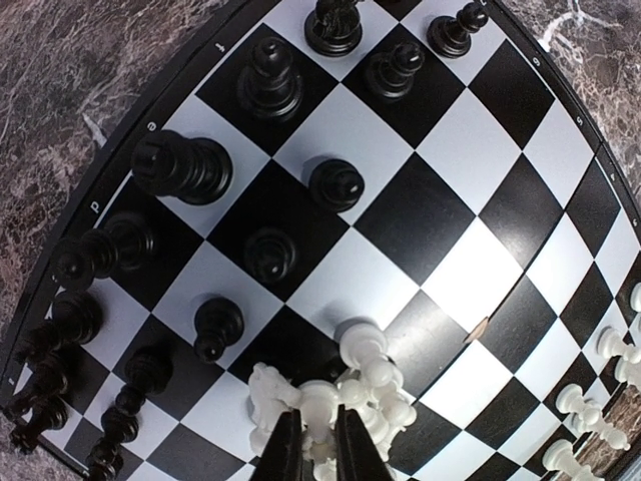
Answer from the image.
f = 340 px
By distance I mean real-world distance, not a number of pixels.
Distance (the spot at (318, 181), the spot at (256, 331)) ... 0.051 meters
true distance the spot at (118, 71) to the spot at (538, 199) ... 0.165 meters
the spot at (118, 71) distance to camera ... 0.105 meters
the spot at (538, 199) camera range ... 0.110 meters
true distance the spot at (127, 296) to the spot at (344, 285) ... 0.071 meters
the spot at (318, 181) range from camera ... 0.095 meters
